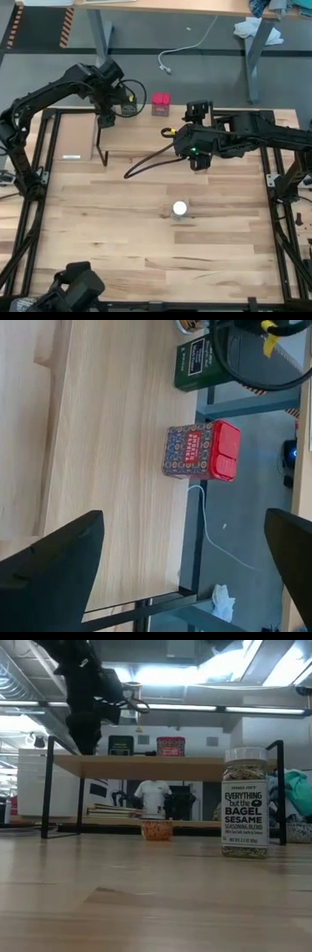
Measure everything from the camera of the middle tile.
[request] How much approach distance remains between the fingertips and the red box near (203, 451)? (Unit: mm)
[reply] Depth-wise, along the approach, the red box near (203, 451) lies in front of the fingers by 212 mm.
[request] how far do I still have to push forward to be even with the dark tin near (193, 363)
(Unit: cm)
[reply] Along the tool axis, the dark tin near (193, 363) sits beyond the tool tip by 28.1 cm.
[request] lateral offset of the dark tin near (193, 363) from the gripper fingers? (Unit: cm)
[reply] For the fingers to line up with the dark tin near (193, 363), the hand should shift 3.5 cm to the right.
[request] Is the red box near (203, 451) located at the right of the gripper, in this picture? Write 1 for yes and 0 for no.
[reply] 1
